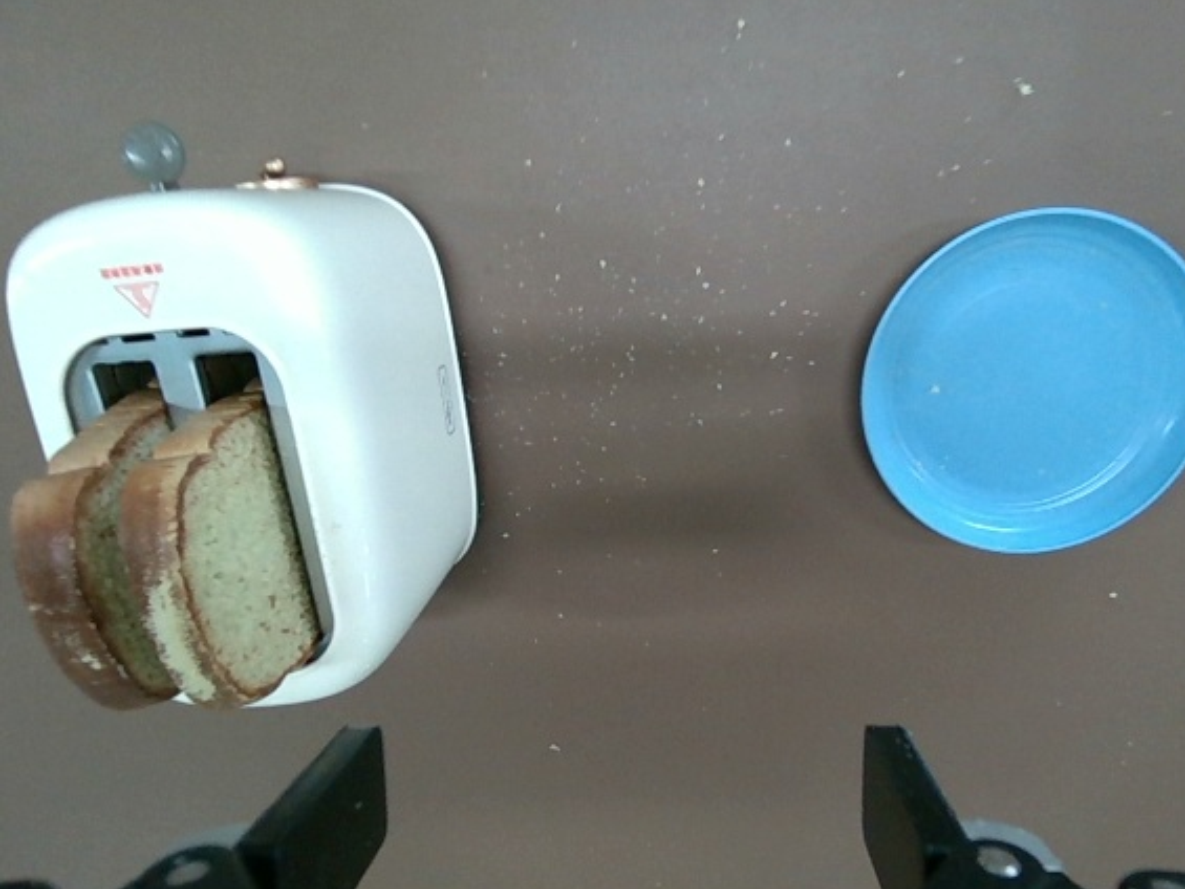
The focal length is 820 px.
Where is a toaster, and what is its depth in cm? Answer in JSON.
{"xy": [290, 282], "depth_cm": 30.5}
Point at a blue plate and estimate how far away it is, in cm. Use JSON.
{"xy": [1041, 376], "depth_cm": 46.6}
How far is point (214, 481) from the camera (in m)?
0.287
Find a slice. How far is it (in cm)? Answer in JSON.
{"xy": [206, 521], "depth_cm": 28.1}
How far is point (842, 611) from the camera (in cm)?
51.7
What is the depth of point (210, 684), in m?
0.280
